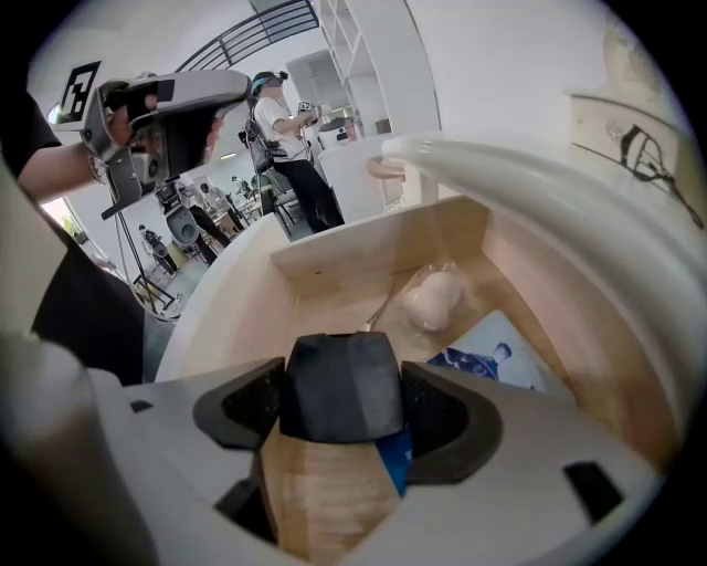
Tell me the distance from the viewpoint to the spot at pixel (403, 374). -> 8.1 centimeters
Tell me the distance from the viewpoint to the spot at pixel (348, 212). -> 88.3 centimeters
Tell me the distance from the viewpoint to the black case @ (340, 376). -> 8.0 centimeters
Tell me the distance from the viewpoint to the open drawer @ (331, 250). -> 17.4 centimeters
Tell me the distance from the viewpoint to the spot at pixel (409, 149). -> 13.5 centimeters
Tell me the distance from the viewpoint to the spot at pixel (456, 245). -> 17.0 centimeters
